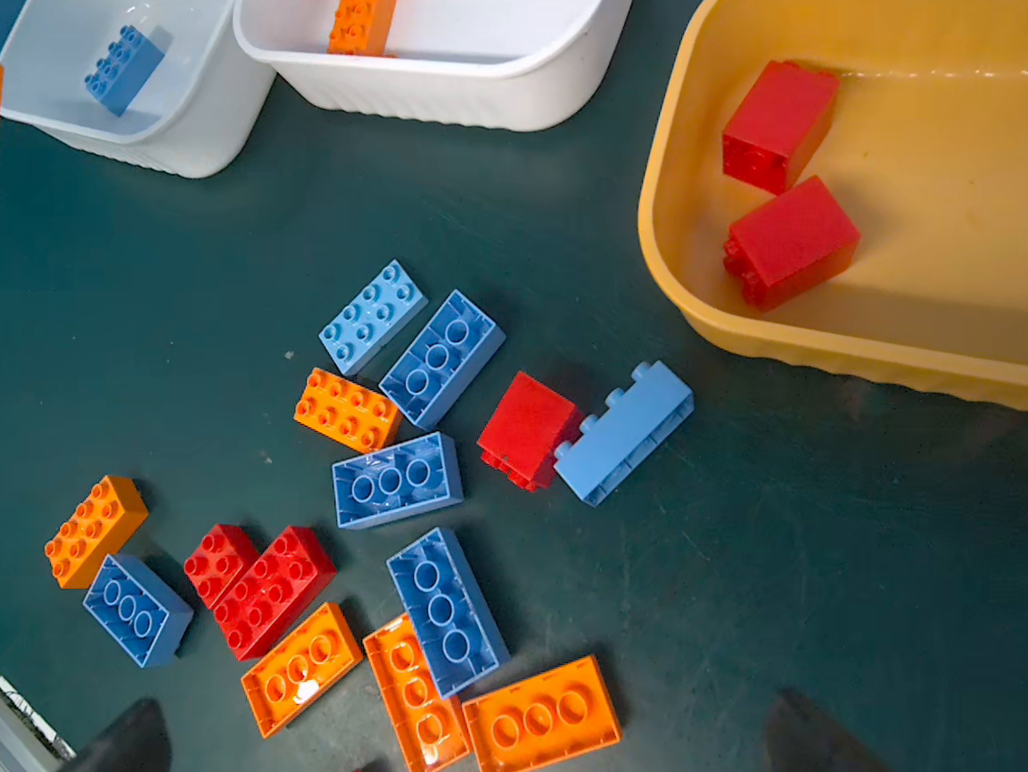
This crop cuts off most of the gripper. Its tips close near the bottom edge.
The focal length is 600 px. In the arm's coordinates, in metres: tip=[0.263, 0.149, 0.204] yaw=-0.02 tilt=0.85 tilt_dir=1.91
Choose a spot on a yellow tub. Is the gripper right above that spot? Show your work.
Yellow tub: at (982, 372)
Where the gripper would land: (610, 664)
Offset right in the image ≈ 0.133 m
Offset up in the image ≈ 0.090 m
Image right, in the arm's axes = (cos(yaw), sin(yaw)) = (cos(-0.02), sin(-0.02)) = (1.000, -0.020)
Image up, in the arm's axes = (-sin(yaw), cos(yaw)) = (0.020, 1.000)
Move = offset right × image right + offset up × image up = 0.133 × (1.000, -0.020) + 0.090 × (0.020, 1.000) = (0.135, 0.087) m
Target = tip + move = (0.263, 0.149) + (0.135, 0.087) = (0.398, 0.236) m
Length of the move = √(0.135² + 0.087²) = 0.161 m
Lined up (within 0.02 m)? 0.161 ≥ 0.02, so no
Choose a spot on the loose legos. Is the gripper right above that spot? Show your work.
Loose legos: at (399, 485)
Where the gripper would land: (610, 664)
Offset right in the image ≈ -0.098 m
Offset up in the image ≈ 0.078 m
Image right, in the arm's axes = (cos(yaw), sin(yaw)) = (cos(-0.02), sin(-0.02)) = (1.000, -0.020)
Image up, in the arm's axes = (-sin(yaw), cos(yaw)) = (0.020, 1.000)
Move = offset right × image right + offset up × image up = -0.098 × (1.000, -0.020) + 0.078 × (0.020, 1.000) = (-0.096, 0.080) m
Target = tip + move = (0.263, 0.149) + (-0.096, 0.080) = (0.167, 0.229) m
Length of the move = √((-0.096)² + 0.080²) = 0.125 m
Lined up (within 0.02 m)? 0.125 ≥ 0.02, so no
